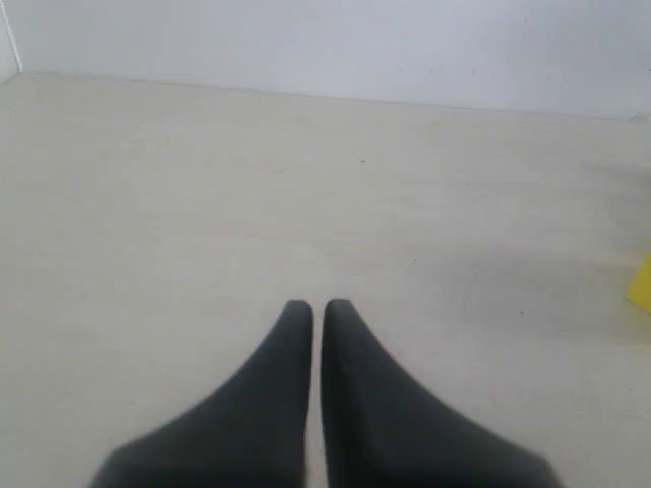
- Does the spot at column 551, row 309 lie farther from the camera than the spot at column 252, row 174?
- Nope.
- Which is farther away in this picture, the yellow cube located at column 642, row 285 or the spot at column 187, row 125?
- The spot at column 187, row 125.
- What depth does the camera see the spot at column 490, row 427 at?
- 29.0 centimeters.
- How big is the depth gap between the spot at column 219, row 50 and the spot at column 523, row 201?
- 17.1 centimeters.
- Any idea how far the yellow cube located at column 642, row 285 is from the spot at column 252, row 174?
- 35.2 centimeters.
